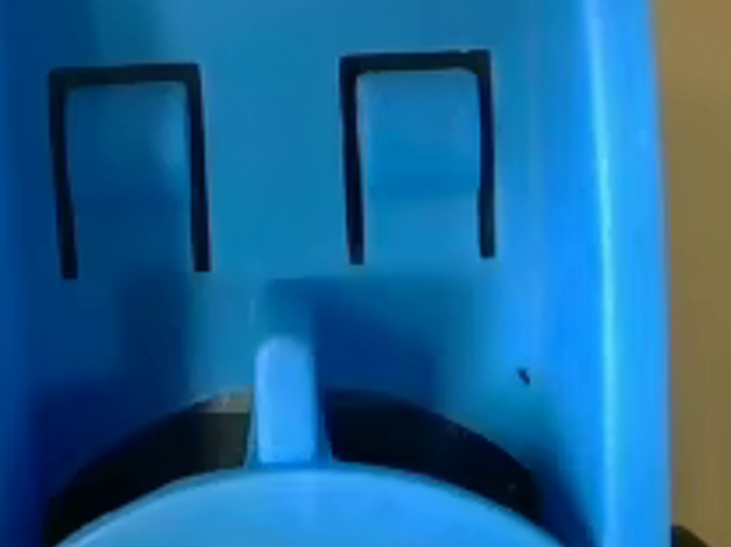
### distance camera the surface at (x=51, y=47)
Around 8.0 centimeters.

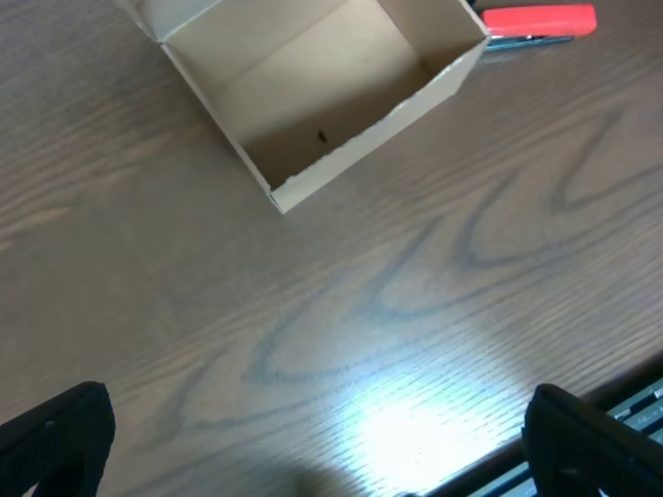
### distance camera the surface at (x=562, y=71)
Around 41.3 centimeters.

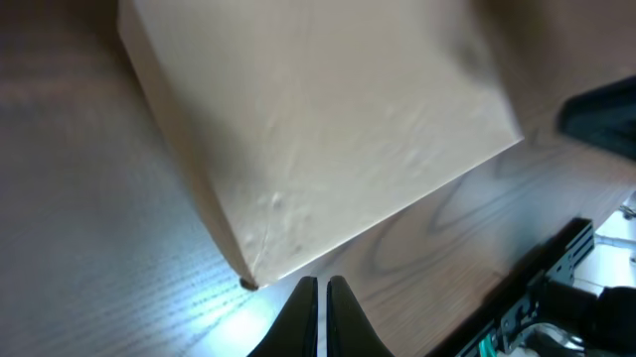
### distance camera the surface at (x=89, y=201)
Around 20.5 centimeters.

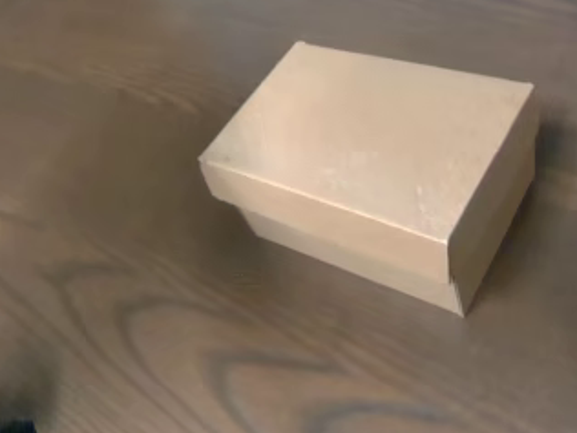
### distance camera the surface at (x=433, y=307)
Around 42.4 centimeters.

